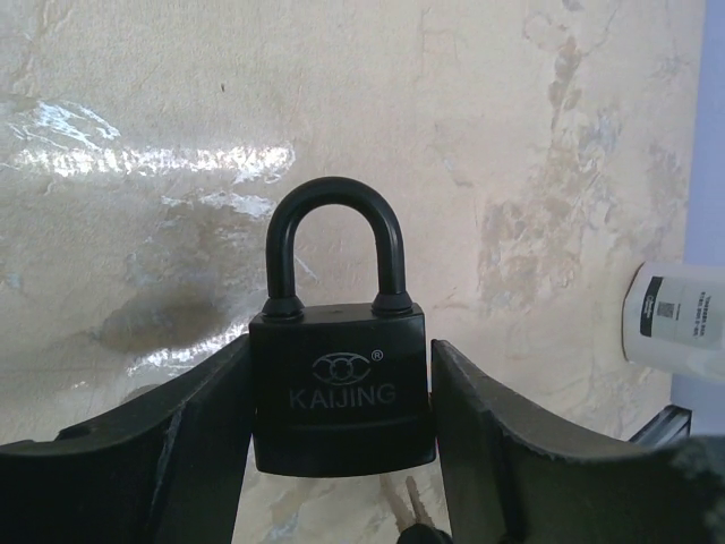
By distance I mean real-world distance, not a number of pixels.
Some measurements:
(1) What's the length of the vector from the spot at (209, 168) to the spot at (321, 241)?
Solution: Around 6.4 cm.
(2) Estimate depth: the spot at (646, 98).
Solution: Roughly 42.5 cm.
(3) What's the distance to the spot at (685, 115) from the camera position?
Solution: Roughly 49.1 cm from the viewpoint.
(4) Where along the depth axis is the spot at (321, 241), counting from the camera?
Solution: That's 22.4 cm.
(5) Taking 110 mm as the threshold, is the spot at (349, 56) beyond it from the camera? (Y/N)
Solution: Y.
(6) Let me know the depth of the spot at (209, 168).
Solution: Depth: 18.6 cm.
